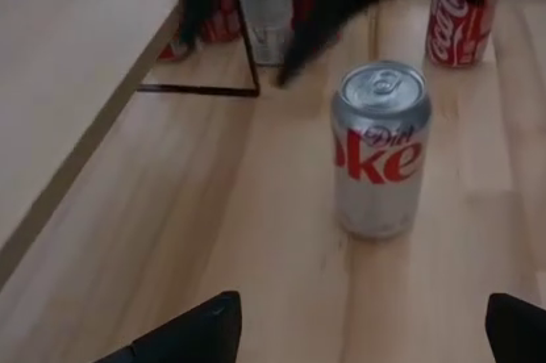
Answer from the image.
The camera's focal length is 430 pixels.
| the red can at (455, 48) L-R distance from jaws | 0.120 meters to the right |
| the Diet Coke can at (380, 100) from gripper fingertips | 0.177 meters |
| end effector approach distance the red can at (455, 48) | 0.387 meters |
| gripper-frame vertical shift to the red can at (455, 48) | 0.093 meters up |
